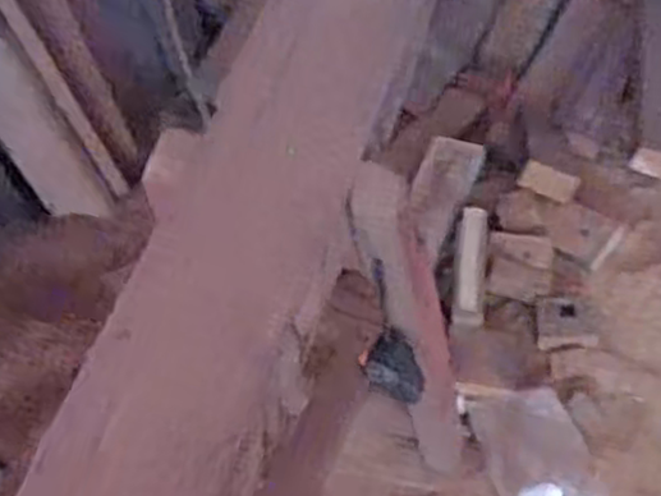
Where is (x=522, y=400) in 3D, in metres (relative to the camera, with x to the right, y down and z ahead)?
(0.310, 0.247, 1.483)

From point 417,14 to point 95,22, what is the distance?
86.7 cm

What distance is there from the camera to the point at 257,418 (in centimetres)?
73.5

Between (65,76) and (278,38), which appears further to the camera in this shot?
(65,76)

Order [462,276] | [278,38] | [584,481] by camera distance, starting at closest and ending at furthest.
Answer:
1. [278,38]
2. [584,481]
3. [462,276]

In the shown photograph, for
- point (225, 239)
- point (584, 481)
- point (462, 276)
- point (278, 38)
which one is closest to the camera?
point (225, 239)

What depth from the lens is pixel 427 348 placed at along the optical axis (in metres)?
1.48

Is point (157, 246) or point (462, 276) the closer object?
point (157, 246)

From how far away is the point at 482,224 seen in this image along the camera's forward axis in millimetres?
1554

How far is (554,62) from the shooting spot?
1931mm

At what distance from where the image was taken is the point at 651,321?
5.081 ft

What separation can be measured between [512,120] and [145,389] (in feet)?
4.16

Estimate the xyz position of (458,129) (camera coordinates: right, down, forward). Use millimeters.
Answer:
(247, -226, 1810)

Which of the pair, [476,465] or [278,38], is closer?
[278,38]

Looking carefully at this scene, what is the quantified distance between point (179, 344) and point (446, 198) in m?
1.09

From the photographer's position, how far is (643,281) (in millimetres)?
1572

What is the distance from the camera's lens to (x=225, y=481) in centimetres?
69.8

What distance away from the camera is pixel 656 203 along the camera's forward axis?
163.4cm

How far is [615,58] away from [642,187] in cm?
38.0

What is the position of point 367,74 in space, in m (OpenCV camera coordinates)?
(0.038, -0.166, 0.931)

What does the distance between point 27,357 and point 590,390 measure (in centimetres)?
89.6

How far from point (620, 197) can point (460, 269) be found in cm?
35.0

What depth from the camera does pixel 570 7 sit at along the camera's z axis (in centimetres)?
201.5
